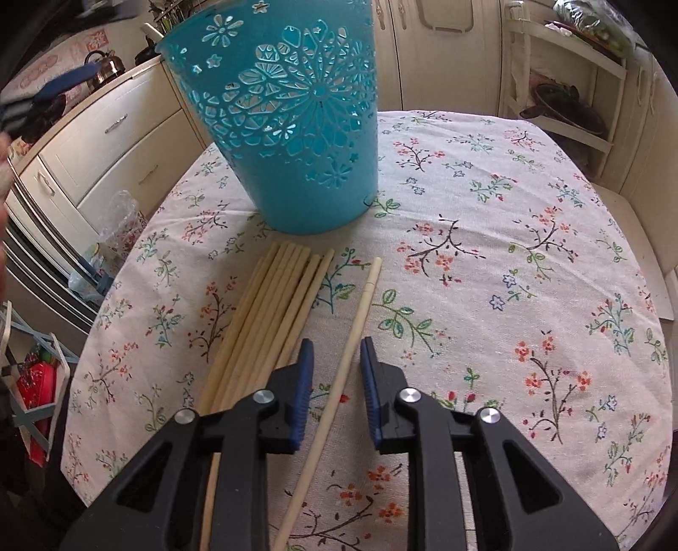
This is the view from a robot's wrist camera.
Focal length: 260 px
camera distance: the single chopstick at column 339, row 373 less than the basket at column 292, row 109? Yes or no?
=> No.
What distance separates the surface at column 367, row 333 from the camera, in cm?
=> 13.3cm.
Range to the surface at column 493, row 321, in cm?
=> 12.2cm.
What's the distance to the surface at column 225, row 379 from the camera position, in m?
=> 0.129m.
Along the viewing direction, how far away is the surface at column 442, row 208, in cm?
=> 17.4cm.
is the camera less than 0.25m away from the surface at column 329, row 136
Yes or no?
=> Yes.
